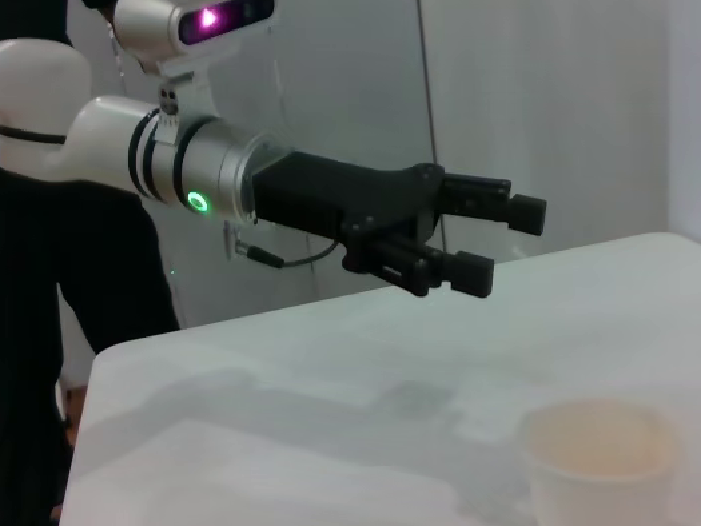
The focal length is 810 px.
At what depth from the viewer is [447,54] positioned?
177.4cm

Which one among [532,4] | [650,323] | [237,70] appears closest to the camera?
[650,323]

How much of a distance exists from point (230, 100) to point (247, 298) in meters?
0.512

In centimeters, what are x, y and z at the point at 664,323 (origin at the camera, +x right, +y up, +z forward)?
(26.0, -5.0, 66.8)

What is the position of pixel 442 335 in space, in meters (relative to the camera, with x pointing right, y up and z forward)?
(0.079, -0.063, 0.690)

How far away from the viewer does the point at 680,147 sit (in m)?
0.799

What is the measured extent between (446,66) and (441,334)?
1.220 m

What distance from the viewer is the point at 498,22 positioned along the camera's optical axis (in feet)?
4.893

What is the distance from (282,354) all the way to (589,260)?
1.096ft

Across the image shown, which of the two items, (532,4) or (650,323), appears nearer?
(650,323)

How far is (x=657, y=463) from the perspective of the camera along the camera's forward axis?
0.379 m

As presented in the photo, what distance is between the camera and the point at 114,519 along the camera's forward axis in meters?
0.505

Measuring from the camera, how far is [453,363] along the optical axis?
2.105 feet

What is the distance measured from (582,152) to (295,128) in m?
0.878

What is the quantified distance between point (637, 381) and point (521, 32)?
967 mm

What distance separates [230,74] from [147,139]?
1524 millimetres

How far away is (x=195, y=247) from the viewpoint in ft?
6.801

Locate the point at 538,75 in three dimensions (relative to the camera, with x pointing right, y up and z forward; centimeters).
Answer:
(32.0, 31.9, 138.0)

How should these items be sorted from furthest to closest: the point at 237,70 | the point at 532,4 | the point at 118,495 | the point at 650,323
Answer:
the point at 237,70, the point at 532,4, the point at 650,323, the point at 118,495

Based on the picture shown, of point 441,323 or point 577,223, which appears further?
point 577,223

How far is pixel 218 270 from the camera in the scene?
2099 mm

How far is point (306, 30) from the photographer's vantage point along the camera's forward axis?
191.7 centimetres

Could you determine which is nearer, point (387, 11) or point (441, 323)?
point (441, 323)
